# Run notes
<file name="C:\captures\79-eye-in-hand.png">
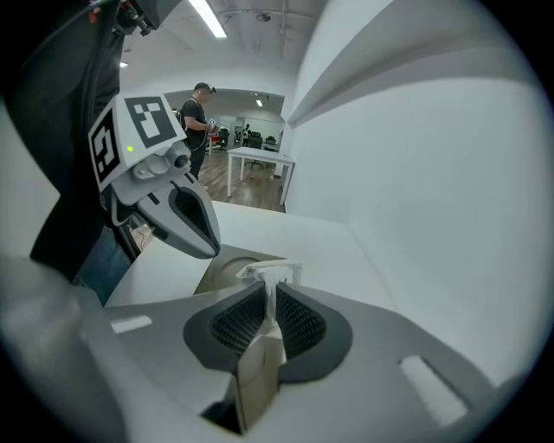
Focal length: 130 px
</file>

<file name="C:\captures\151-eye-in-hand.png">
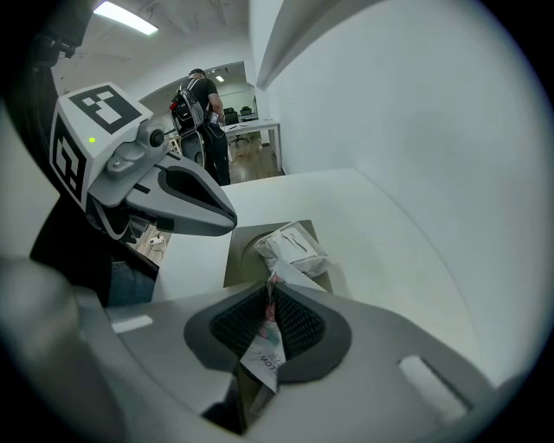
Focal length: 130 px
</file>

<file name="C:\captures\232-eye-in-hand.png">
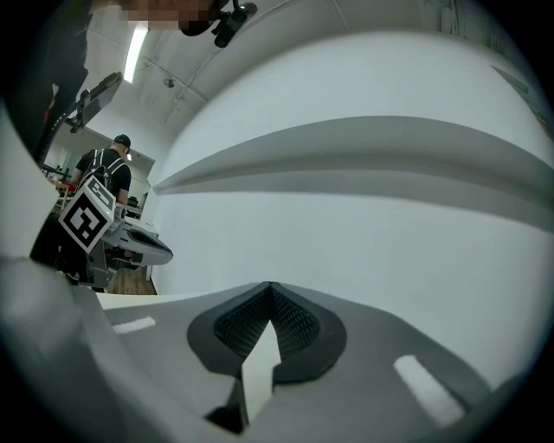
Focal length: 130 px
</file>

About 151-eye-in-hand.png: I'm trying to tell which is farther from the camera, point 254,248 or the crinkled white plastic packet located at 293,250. point 254,248
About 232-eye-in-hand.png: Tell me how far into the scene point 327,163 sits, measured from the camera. 469 mm
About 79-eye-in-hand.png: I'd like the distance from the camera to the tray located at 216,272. 172 mm
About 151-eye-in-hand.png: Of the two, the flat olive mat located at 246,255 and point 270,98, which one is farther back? point 270,98
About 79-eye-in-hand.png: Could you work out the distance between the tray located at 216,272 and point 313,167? 1088 mm
